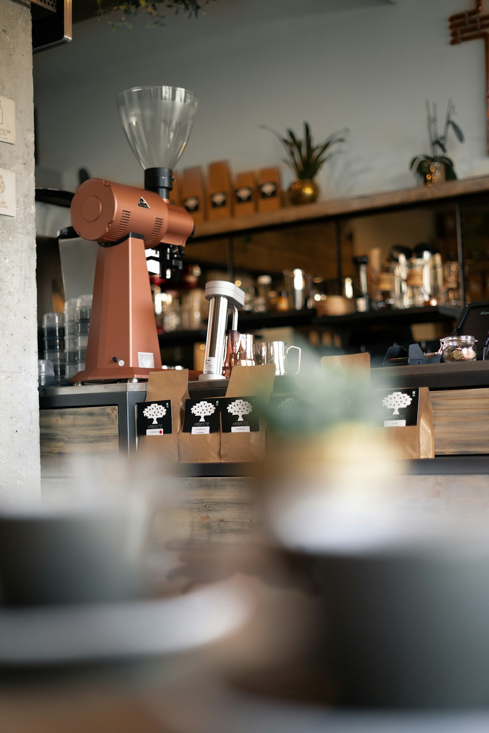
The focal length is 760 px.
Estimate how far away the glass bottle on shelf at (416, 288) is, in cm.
412.1
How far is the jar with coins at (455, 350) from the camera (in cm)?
168.6
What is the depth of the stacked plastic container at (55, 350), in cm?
242.2
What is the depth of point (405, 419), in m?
1.558
